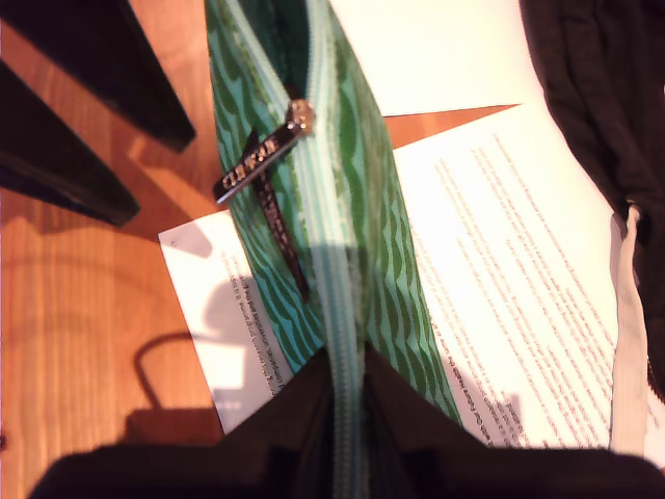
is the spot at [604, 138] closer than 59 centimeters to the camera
yes
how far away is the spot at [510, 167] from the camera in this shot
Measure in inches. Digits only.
11.0
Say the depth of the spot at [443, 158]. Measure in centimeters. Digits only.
27.8
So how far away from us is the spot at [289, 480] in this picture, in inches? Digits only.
2.6
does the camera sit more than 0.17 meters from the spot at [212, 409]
yes
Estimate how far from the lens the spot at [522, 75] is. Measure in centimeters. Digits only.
29.8
